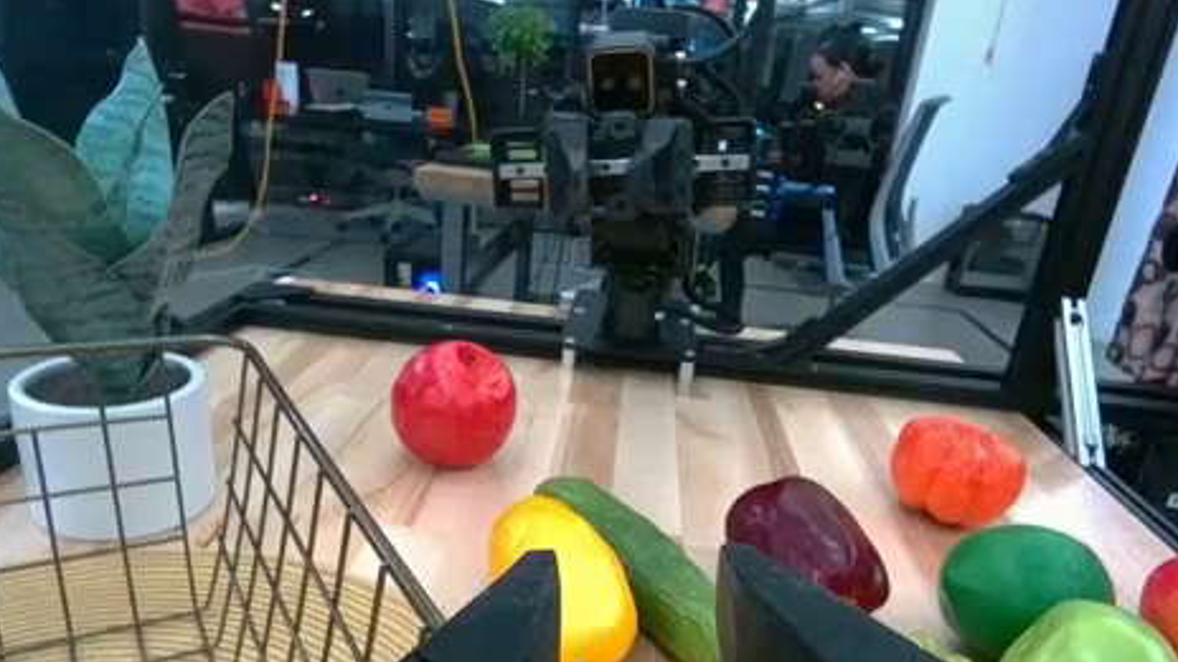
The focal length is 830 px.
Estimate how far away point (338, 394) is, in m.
0.616
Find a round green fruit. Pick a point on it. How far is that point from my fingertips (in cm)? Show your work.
Where the fingertips would meet: at (636, 587), depth: about 11.0 cm
Round green fruit: at (1019, 569), depth: about 37.3 cm
Ahead = object depth - fingertip depth = 37.3 - 11.0 = 26.3 cm
Right of the fingertips: about 19.9 cm
Down from the fingertips: about 3.9 cm
Distance = sqrt(ahead^2 + right^2 + down^2) = sqrt(26.3^2 + 19.9^2 + 3.9^2) = 33.2 cm
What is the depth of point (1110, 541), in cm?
51.1
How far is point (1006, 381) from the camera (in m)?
0.739
